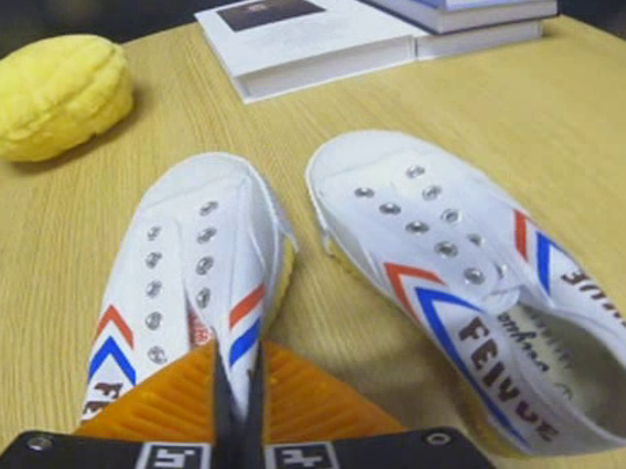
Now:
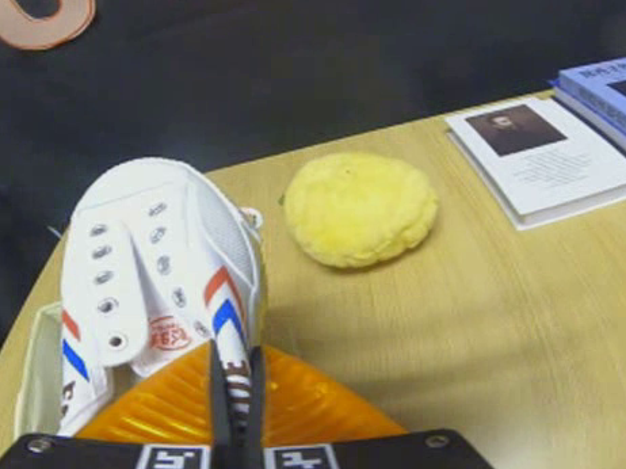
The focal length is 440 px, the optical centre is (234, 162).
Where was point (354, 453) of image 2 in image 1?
on the gripper
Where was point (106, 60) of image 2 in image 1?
out of view
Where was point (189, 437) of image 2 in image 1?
on the gripper
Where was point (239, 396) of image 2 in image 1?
on the gripper
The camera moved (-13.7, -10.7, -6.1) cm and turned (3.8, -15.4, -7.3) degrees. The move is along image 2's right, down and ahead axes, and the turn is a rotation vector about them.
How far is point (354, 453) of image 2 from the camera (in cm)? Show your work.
In image 1: it moves with the camera, so can't triangulate
Depth by eye ≈ 6.7 cm
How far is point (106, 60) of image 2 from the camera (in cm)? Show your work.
In image 1: out of view, so can't triangulate
Depth by eye ≈ 62.8 cm
